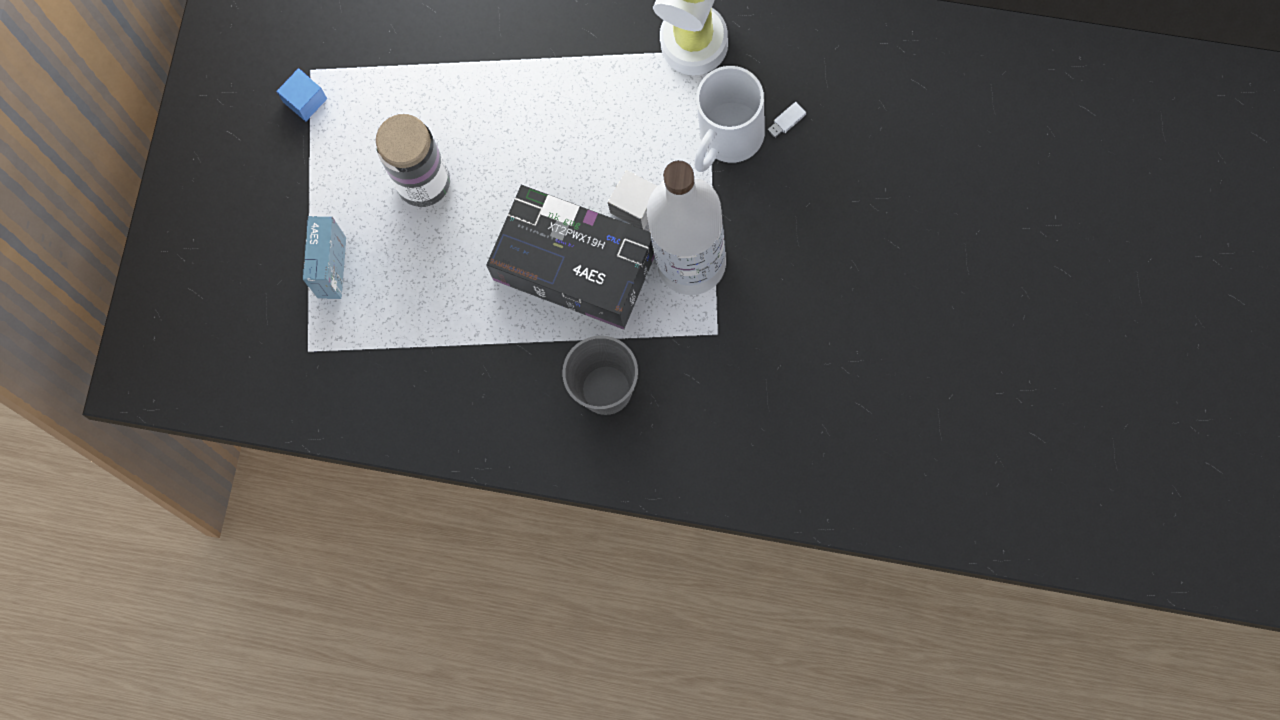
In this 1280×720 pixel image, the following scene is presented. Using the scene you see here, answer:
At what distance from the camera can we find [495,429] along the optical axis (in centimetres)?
243.8

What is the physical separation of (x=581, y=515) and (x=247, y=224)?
0.919 m

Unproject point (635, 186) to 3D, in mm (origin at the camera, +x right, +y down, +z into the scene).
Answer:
(-5, -189, 2449)

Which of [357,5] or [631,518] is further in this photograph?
[631,518]

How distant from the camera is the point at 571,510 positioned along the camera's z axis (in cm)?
327.4

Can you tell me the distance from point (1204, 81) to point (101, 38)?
1222mm

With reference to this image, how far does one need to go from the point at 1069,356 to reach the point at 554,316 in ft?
1.836

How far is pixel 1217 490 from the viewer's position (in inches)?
93.40

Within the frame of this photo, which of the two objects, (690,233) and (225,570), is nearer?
(690,233)

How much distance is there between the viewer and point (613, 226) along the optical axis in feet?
7.935

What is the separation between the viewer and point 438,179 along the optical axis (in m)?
2.448

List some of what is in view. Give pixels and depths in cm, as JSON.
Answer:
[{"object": "bottle", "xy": [686, 231], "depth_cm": 226.0}, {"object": "mug", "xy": [729, 116], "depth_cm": 250.1}]

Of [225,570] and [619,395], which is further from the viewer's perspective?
[225,570]

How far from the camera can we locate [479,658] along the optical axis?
3.231 metres

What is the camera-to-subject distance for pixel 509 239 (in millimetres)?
2423

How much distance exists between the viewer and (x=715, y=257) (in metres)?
2.366

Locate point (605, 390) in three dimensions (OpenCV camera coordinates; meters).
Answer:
(-0.037, 0.033, 2.436)

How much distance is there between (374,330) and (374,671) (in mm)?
907
